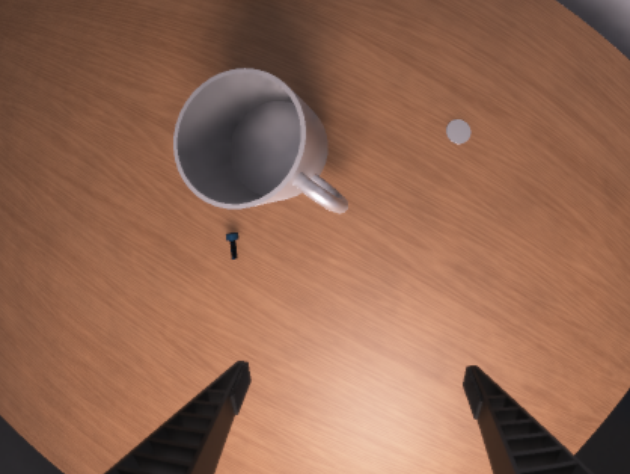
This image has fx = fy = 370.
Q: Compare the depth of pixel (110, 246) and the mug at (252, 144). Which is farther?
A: Pixel (110, 246)
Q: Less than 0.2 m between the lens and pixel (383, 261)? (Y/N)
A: N
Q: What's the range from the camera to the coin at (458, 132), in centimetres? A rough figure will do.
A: 28 cm
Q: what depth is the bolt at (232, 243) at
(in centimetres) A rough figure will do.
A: 32 cm
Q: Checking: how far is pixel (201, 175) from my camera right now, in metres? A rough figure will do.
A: 0.25 m
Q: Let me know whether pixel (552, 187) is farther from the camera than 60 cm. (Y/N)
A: N
